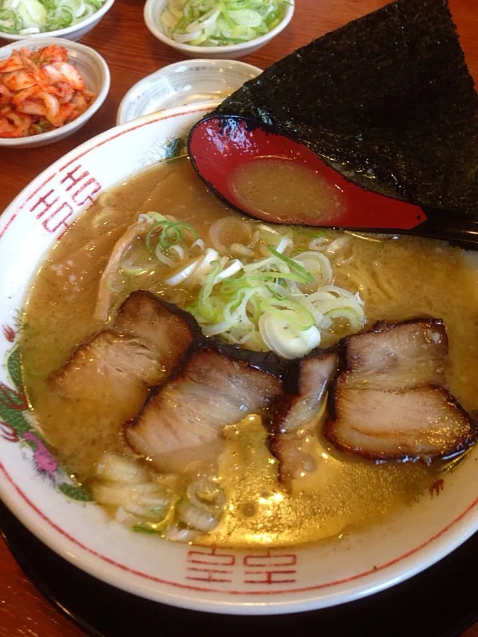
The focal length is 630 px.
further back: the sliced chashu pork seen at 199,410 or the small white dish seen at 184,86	small white dish
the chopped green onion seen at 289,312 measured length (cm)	2.4
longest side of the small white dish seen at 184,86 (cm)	8.6
